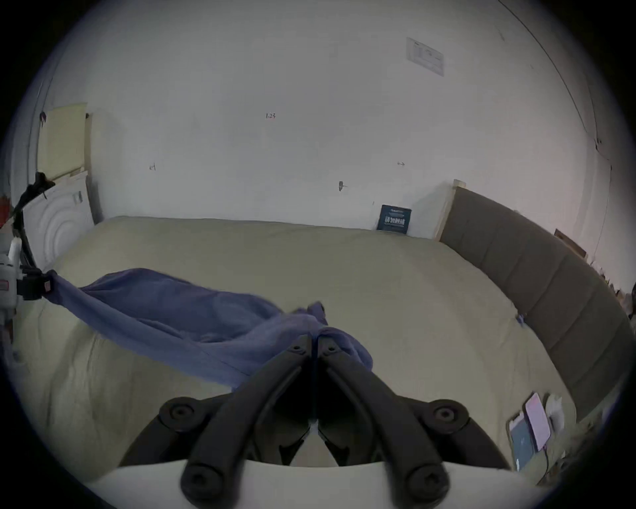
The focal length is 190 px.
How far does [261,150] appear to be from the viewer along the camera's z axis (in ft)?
2.305

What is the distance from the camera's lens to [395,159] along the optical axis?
760 mm

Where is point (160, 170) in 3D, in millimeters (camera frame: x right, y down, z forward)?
(-796, -427, 669)

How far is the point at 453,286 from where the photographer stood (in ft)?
1.649

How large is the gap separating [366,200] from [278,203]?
0.413m

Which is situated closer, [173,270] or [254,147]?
[173,270]

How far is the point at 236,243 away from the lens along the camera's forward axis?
0.608m

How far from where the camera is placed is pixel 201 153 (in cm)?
67.0

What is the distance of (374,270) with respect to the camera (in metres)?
0.554

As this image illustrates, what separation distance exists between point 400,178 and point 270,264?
724 mm

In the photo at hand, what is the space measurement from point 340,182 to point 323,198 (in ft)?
0.356

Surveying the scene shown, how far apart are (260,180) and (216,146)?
0.265 m

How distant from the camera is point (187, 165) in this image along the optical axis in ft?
2.249

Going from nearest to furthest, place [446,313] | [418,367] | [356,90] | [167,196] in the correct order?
[418,367] < [446,313] < [356,90] < [167,196]

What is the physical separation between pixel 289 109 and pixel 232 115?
0.246 m

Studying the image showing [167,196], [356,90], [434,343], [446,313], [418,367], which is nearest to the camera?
[418,367]

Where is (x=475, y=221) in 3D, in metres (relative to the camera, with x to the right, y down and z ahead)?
(0.689, -0.144, 0.626)

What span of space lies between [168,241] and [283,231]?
458 mm

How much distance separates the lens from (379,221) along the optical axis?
35.99 inches

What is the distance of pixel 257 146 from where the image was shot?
2.272ft

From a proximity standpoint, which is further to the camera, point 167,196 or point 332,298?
point 167,196

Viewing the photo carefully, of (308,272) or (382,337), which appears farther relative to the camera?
(308,272)

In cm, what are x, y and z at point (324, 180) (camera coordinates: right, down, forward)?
(2.7, -33.1, 79.6)
